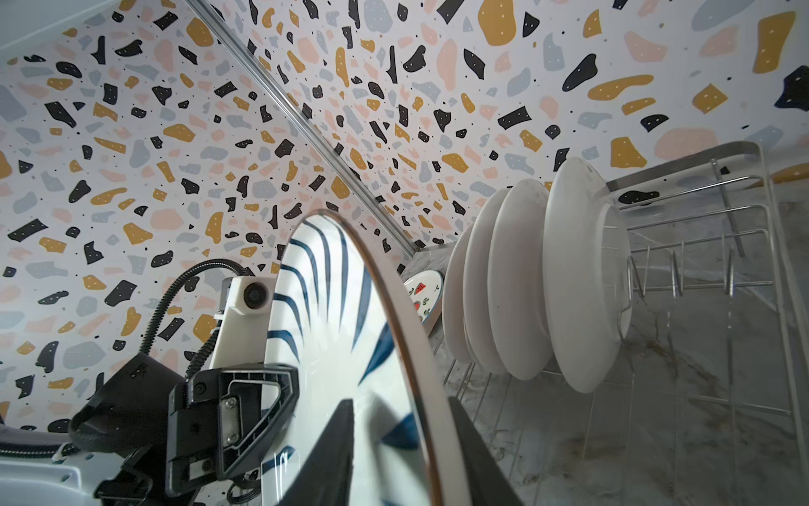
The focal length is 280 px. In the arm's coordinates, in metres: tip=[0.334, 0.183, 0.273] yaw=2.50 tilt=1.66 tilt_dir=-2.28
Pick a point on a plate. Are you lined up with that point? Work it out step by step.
Plate: pixel (333, 333)
Going straight down, the gripper lands at: (395, 412)
Gap right in the picture ≈ -0.026 m
Gap up in the picture ≈ 0.046 m
Picture right, in the arm's axes = (cos(yaw), sin(yaw)) = (cos(2.50), sin(2.50)) = (-0.801, 0.598)
Picture up, in the arm's axes = (-sin(yaw), cos(yaw)) = (-0.598, -0.801)
Move = gap right · picture right + gap up · picture up = -0.026 · (-0.801, 0.598) + 0.046 · (-0.598, -0.801) = (-0.007, -0.052) m
New position = tip + move = (0.334, 0.183) + (-0.007, -0.052) = (0.327, 0.131) m
Distance to move = √((-0.007)² + (-0.052)²) = 0.052 m
Lined up (within 0.02 m)? 0.052 ≥ 0.02, so no
